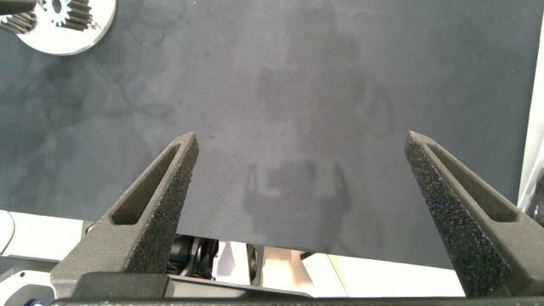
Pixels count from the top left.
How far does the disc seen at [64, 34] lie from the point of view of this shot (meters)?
~0.343 meters

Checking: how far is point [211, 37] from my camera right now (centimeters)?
~34.1 centimeters

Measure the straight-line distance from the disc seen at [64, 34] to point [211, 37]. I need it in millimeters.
~185 millimeters

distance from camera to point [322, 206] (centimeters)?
~33.6 centimeters

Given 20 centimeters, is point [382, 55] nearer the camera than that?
no

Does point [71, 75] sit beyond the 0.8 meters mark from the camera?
no

